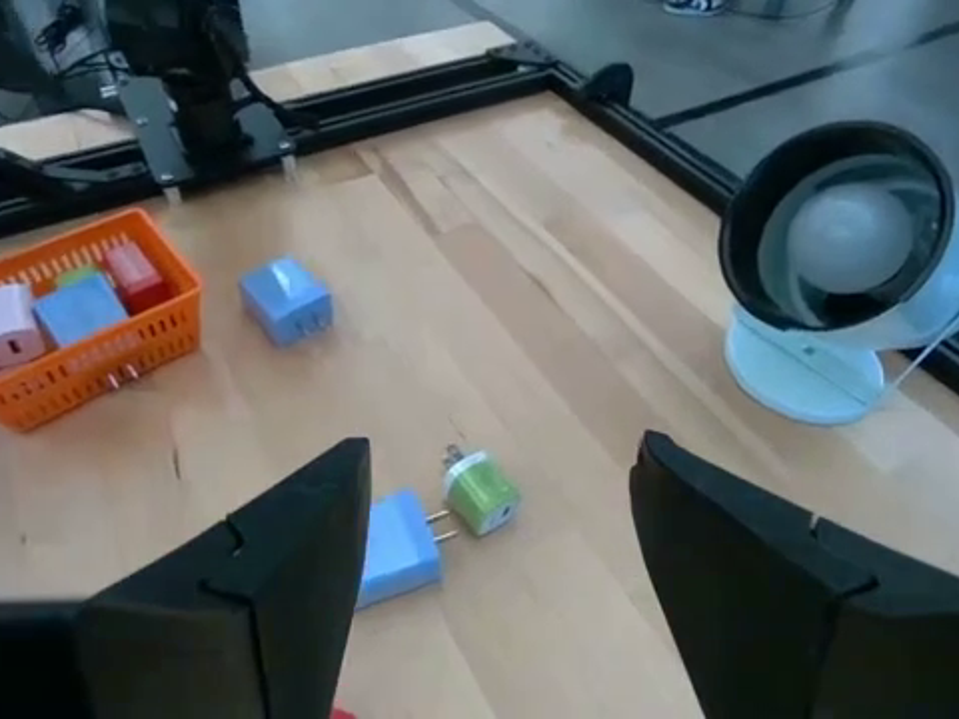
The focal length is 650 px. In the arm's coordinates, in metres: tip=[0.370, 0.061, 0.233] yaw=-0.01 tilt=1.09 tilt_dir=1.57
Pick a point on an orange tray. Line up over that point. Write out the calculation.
Orange tray: pixel (82, 370)
Spot straight below the gripper: below the image
Gap right in the image ~ -0.240 m
Gap up in the image ~ 0.202 m
Image right, in the arm's axes = (cos(yaw), sin(yaw)) = (cos(-0.01), sin(-0.01)) = (1.000, -0.010)
Image up, in the arm's axes = (-sin(yaw), cos(yaw)) = (0.010, 1.000)
Move = gap right * image right + gap up * image up = -0.240 * (1.000, -0.010) + 0.202 * (0.010, 1.000) = (-0.238, 0.204) m
New position = tip + move = (0.370, 0.061) + (-0.238, 0.204) = (0.132, 0.265) m
Distance to move = sqrt((-0.238)**2 + 0.204**2) = 0.313 m
Lined up before the move (within 0.02 m)? 0.313 >= 0.02, so no
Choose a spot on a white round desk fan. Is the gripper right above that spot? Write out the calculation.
White round desk fan: pixel (856, 268)
Spot straight below the gripper: below the image
Gap right in the image ~ 0.201 m
Gap up in the image ~ 0.200 m
Image right, in the arm's axes = (cos(yaw), sin(yaw)) = (cos(-0.01), sin(-0.01)) = (1.000, -0.010)
Image up, in the arm's axes = (-sin(yaw), cos(yaw)) = (0.010, 1.000)
Move = gap right * image right + gap up * image up = 0.201 * (1.000, -0.010) + 0.200 * (0.010, 1.000) = (0.203, 0.198) m
New position = tip + move = (0.370, 0.061) + (0.203, 0.198) = (0.573, 0.259) m
Distance to move = sqrt(0.203**2 + 0.198**2) = 0.284 m
Lined up (within 0.02 m)? 0.284 >= 0.02, so no
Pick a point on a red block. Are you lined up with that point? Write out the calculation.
Red block: pixel (140, 282)
Spot straight below the gripper: below the image
Gap right in the image ~ -0.219 m
Gap up in the image ~ 0.267 m
Image right, in the arm's axes = (cos(yaw), sin(yaw)) = (cos(-0.01), sin(-0.01)) = (1.000, -0.010)
Image up, in the arm's axes = (-sin(yaw), cos(yaw)) = (0.010, 1.000)
Move = gap right * image right + gap up * image up = -0.219 * (1.000, -0.010) + 0.267 * (0.010, 1.000) = (-0.216, 0.269) m
New position = tip + move = (0.370, 0.061) + (-0.216, 0.269) = (0.154, 0.330) m
Distance to move = sqrt((-0.216)**2 + 0.269**2) = 0.345 m
Lined up (within 0.02 m)? 0.345 >= 0.02, so no
